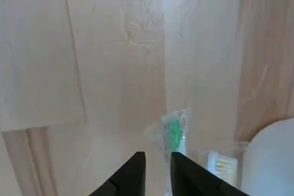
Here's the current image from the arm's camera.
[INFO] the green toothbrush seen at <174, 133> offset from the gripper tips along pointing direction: 2.7 cm
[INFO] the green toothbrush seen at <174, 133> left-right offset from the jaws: right 1.1 cm
